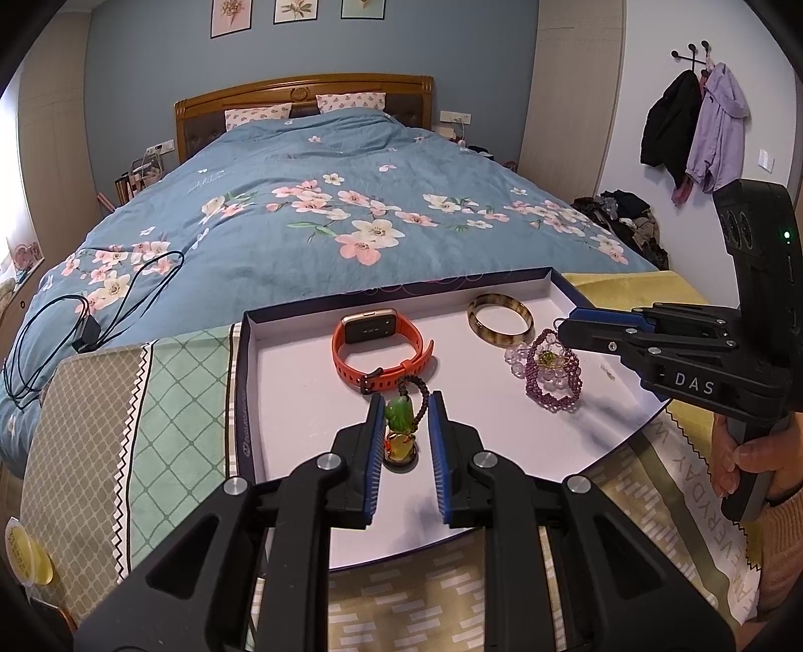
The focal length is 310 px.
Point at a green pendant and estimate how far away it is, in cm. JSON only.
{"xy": [400, 415], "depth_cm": 12.2}
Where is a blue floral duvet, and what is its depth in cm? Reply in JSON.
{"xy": [441, 200], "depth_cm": 79.8}
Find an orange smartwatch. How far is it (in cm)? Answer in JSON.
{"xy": [364, 327], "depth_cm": 23.1}
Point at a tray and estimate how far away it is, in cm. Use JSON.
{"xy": [294, 401], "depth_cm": 19.5}
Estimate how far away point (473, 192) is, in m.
0.866
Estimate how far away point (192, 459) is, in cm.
15.1
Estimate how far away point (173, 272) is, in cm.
43.8
